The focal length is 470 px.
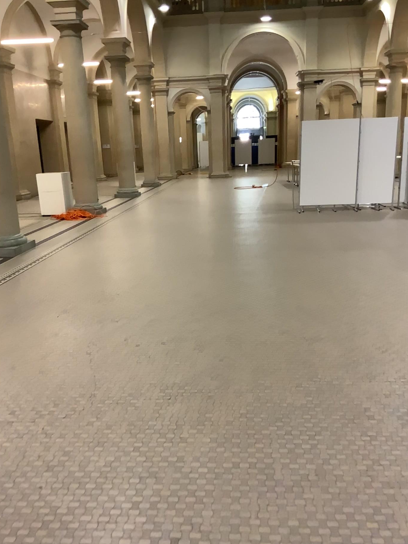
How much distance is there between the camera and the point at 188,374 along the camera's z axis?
3222mm

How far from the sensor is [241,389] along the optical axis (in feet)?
9.79

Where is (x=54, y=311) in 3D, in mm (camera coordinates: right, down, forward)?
(-1427, 380, 4525)

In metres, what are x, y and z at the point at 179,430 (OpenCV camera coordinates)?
(-0.13, 0.86, 2.59)

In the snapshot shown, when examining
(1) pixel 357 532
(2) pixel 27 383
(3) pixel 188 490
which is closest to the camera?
(1) pixel 357 532

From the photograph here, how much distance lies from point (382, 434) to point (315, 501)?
0.65 metres

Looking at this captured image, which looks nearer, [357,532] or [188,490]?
[357,532]

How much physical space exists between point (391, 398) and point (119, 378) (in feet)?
5.67

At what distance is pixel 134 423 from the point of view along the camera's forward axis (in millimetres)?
2671

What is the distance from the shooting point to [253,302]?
179 inches

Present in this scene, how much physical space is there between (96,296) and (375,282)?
2909 millimetres

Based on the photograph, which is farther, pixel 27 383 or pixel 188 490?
pixel 27 383

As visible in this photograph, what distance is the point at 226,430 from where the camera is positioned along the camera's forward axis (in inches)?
101

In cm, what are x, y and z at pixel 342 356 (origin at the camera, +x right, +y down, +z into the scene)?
(99, 60, 339)

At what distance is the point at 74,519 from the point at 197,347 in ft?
5.83

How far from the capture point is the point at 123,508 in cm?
204

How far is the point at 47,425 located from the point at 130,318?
168cm

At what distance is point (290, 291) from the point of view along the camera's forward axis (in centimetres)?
481

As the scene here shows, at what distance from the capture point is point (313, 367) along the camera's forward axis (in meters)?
3.24

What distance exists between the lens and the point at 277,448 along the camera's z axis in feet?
7.89

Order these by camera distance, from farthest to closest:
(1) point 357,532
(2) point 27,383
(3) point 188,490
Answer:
(2) point 27,383, (3) point 188,490, (1) point 357,532

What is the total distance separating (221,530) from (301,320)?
93.8 inches
